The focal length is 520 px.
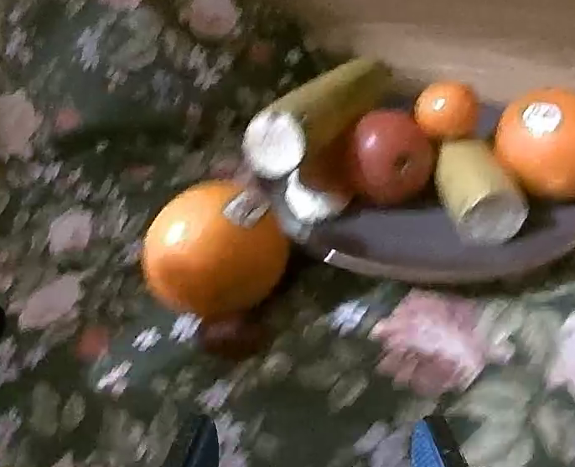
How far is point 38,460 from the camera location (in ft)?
0.566

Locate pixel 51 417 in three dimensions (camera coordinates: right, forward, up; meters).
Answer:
(-0.100, 0.191, -0.074)

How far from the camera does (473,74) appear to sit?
1.173 ft

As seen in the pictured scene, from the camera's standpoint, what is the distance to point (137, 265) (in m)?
0.275

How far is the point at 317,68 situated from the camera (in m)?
0.356

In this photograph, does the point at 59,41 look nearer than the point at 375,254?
No

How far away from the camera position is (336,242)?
0.248 meters

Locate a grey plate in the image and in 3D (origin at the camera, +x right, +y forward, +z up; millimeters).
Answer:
(562, 236), at (130, 222, 2)

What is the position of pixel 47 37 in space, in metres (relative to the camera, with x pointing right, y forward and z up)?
(-0.171, 0.325, 0.145)

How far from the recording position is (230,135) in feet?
1.212

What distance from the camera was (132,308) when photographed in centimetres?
24.7

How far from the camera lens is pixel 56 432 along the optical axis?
18.5 centimetres

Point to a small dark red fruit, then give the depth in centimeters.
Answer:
[392,158], 25.0 centimeters

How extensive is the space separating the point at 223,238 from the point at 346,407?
8.0cm

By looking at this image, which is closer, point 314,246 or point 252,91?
point 314,246

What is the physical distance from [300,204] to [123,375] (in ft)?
0.403

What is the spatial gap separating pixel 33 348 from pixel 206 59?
21.4 cm

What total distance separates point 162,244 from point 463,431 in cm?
13.5

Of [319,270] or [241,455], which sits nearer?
[241,455]
